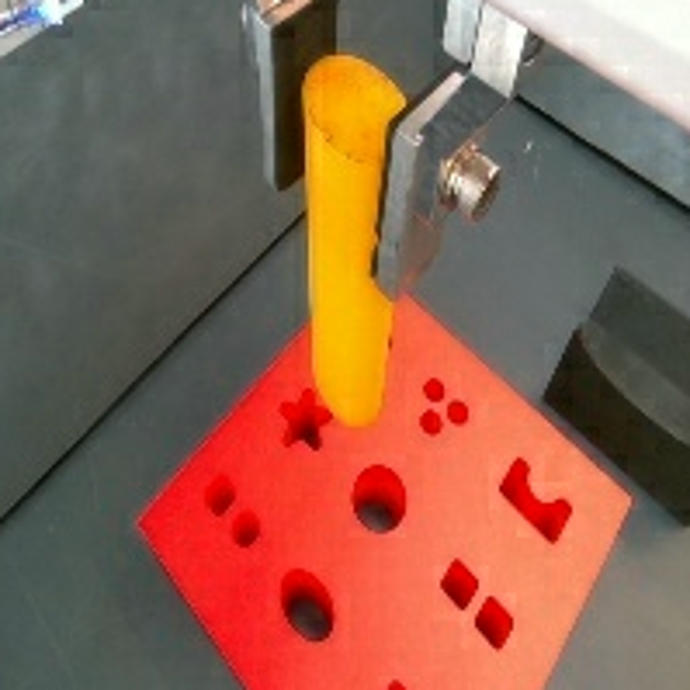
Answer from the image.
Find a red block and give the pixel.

<383, 556>

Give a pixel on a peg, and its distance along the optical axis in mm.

<348, 247>, 149 mm

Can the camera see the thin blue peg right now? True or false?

False

